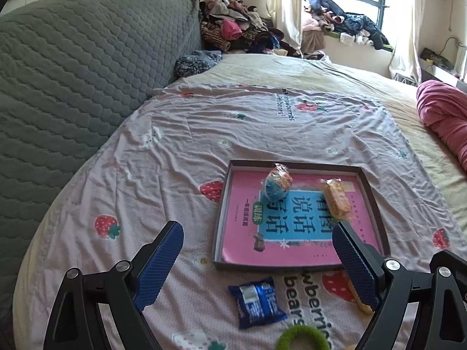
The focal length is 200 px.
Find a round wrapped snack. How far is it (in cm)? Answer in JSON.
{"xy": [278, 185], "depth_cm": 37.0}
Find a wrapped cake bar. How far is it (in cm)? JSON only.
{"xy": [335, 200], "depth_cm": 36.8}
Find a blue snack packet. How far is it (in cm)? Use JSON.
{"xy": [258, 302], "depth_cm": 24.4}
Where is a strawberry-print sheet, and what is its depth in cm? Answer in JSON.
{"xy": [230, 126], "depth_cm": 57.2}
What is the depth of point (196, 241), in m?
0.327
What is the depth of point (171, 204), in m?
0.378
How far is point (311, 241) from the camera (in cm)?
33.6
